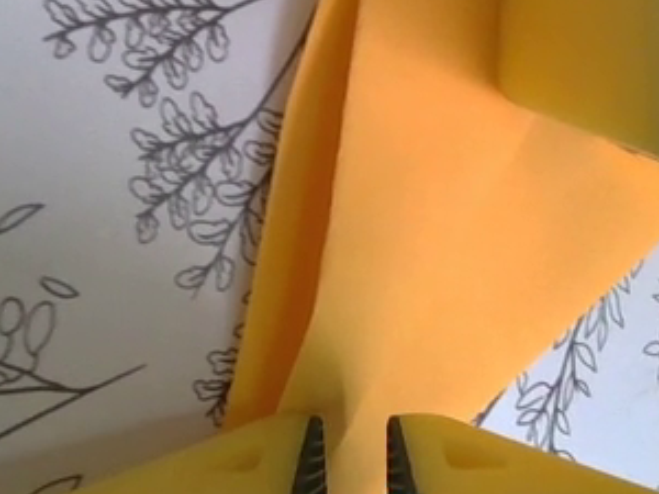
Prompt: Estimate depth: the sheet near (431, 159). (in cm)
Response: About 10.3 centimeters.

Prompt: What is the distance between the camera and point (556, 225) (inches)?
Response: I'd estimate 4.6 inches.

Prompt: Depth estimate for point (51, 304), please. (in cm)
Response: The camera is 8.4 centimeters from point (51, 304).

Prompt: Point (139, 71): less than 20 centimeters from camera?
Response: Yes.

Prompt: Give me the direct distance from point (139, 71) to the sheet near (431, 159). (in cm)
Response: Straight line: 3.7 centimeters.

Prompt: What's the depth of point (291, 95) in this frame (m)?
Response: 0.096 meters or so.

